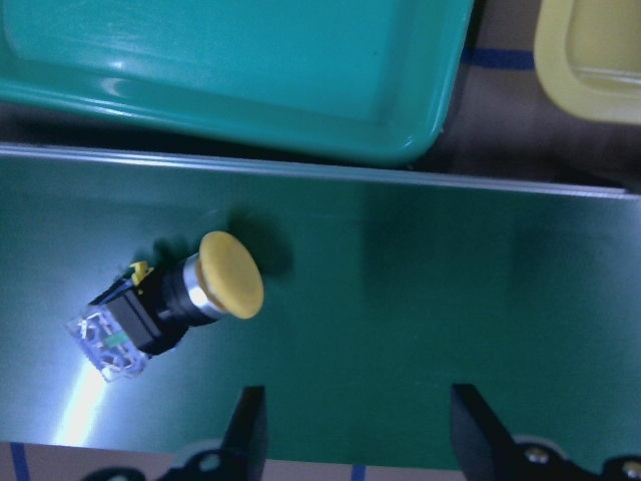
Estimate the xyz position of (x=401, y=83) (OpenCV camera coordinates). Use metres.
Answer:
(0.039, -0.081, 0.244)

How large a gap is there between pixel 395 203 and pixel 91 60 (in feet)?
0.589

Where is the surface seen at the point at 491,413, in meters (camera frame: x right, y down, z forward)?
(0.047, 0.051, 0.133)

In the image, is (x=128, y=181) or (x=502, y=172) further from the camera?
(x=502, y=172)

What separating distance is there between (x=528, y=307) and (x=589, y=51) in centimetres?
13.9

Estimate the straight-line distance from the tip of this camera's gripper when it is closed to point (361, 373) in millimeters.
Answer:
66

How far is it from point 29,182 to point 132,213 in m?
0.045

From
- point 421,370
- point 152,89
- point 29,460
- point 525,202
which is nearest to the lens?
point 525,202

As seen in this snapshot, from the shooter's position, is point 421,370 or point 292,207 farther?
point 421,370

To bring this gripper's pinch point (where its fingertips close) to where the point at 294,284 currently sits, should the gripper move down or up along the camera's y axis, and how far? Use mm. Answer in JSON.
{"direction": "up", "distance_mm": 39}

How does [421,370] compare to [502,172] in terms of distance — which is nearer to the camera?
[421,370]

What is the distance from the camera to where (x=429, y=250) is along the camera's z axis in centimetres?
20.6

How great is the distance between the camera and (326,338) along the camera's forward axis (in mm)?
220

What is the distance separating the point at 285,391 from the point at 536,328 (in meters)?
0.123

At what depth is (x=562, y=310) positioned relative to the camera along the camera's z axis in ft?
0.700

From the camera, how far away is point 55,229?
206mm

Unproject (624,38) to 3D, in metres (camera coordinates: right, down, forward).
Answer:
(0.154, -0.103, 0.238)

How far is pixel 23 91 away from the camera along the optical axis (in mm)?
229

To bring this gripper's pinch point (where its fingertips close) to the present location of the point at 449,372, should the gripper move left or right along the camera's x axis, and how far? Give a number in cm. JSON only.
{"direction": "right", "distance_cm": 4.9}

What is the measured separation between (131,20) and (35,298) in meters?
0.147

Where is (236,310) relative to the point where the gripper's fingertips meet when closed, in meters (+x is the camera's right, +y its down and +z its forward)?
(-0.047, -0.031, 0.026)

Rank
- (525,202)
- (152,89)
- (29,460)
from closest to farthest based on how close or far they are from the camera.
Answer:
(525,202)
(152,89)
(29,460)

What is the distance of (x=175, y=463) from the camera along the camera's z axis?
0.775 feet

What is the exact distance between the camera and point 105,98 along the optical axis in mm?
232

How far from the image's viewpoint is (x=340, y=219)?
202 mm

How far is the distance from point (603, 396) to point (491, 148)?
13.9 cm

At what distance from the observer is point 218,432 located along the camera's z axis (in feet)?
0.776
